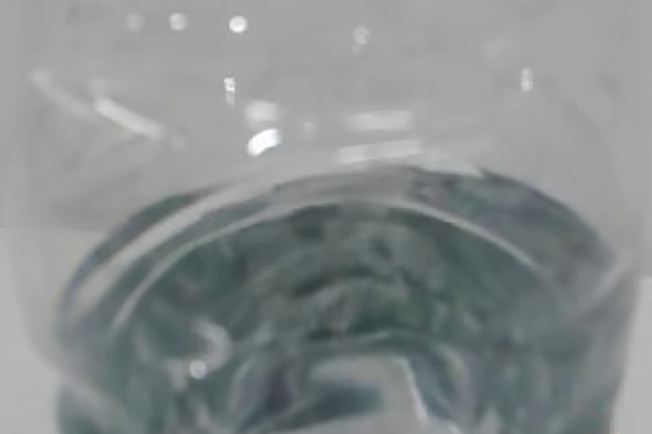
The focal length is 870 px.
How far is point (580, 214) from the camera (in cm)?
31.2
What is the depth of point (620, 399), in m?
0.230
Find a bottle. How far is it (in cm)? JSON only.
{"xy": [327, 164], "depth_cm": 32.6}
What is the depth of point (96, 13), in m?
0.314
